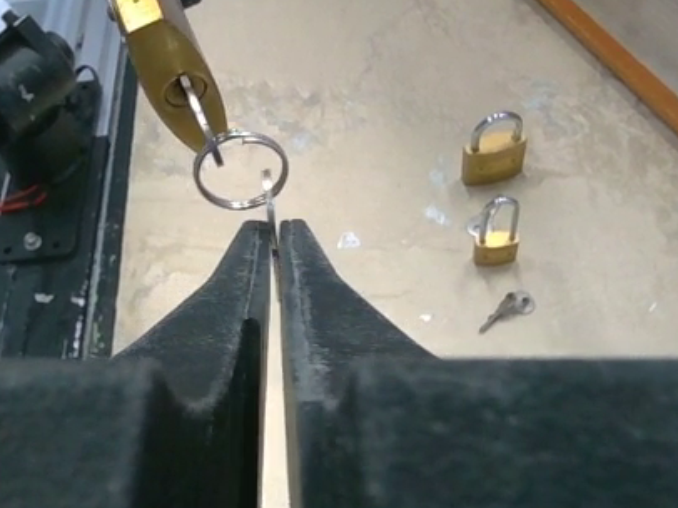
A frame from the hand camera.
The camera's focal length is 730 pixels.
depth of the brass padlock near (491, 157) (centimetres) = 54.7
the brass padlock near (491, 157) width across (centimetres) = 4.7
the small key near (516, 304) z distance from camera (centimetres) = 50.1
